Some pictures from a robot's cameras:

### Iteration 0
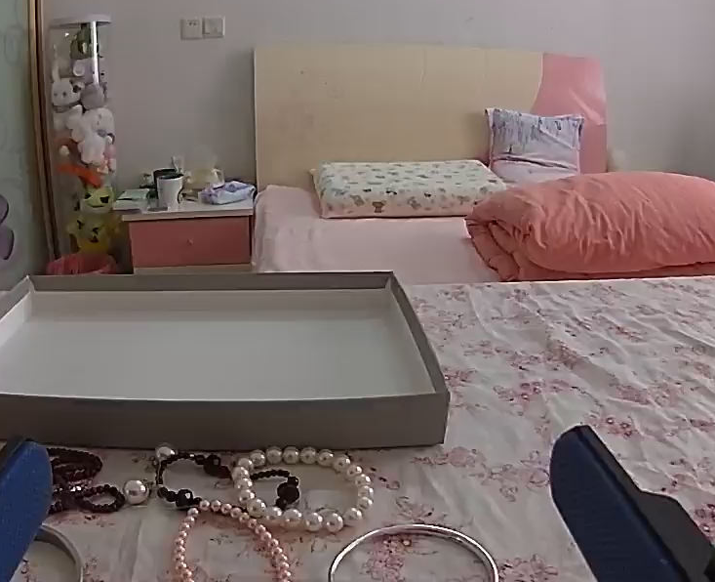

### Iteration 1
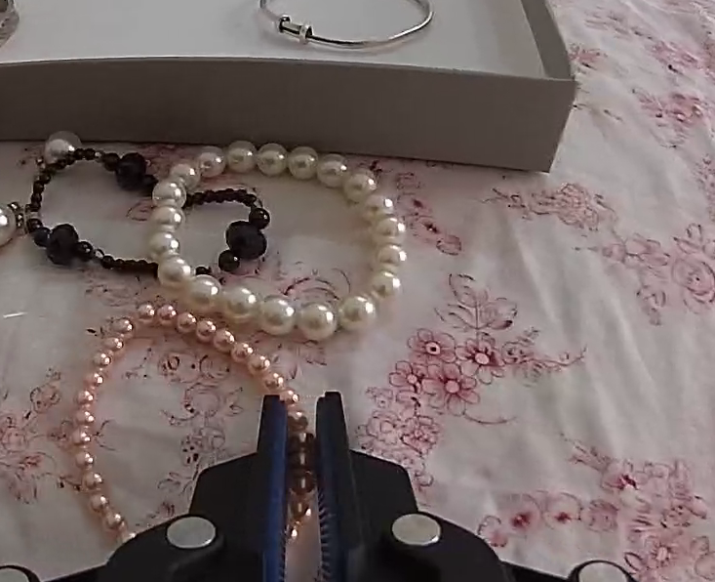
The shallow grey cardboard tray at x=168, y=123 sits 0.17 m from the camera.
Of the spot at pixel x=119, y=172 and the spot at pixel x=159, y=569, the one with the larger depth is the spot at pixel x=119, y=172.

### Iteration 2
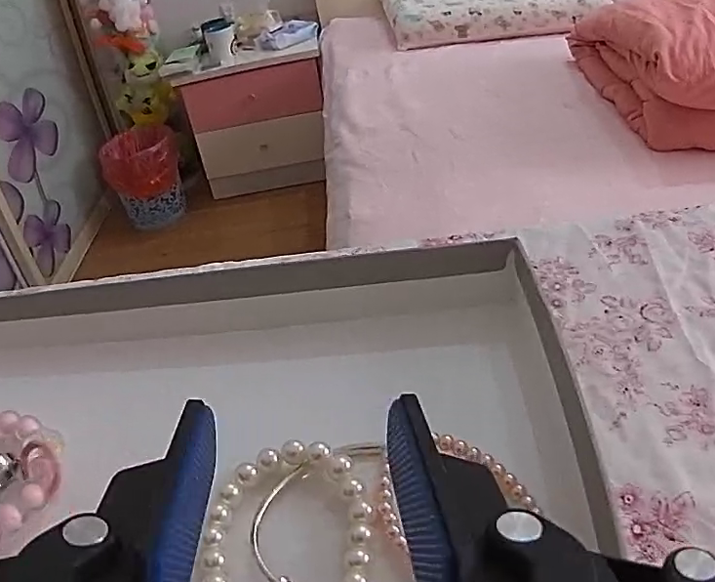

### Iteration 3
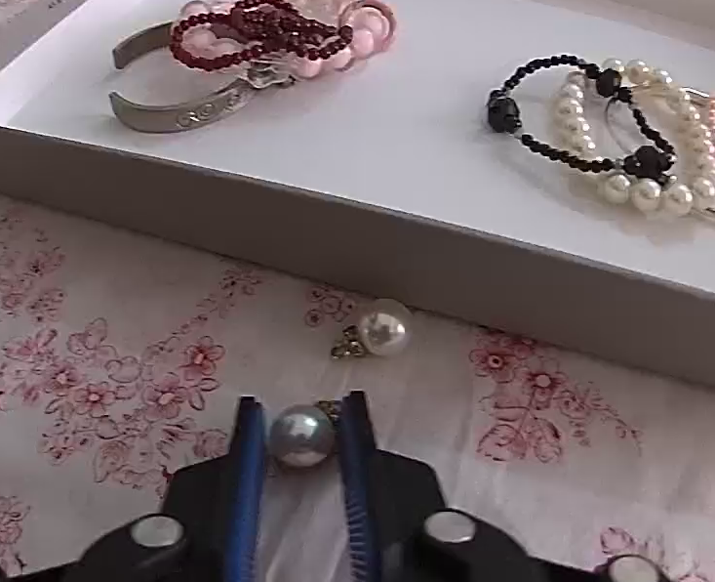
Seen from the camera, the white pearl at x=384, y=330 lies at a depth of 0.14 m.
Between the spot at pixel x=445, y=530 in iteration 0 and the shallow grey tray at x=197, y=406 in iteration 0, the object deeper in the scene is the shallow grey tray at x=197, y=406 in iteration 0.
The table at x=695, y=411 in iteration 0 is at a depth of 0.36 m.
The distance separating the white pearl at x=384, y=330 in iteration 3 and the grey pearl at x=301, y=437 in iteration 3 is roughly 0.03 m.
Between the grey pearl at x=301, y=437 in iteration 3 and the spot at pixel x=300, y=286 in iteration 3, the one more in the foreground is the grey pearl at x=301, y=437 in iteration 3.
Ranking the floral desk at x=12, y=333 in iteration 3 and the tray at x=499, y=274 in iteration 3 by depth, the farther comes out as the floral desk.
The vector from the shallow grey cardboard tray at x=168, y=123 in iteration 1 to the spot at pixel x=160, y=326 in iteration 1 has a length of 0.07 m.
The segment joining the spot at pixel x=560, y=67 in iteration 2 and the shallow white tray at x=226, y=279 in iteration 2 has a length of 1.30 m.
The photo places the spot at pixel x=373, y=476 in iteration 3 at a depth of 0.09 m.
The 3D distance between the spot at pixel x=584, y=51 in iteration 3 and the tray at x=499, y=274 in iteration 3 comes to 0.15 m.
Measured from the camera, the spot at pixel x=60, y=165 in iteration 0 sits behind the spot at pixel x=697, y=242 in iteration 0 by 0.80 m.
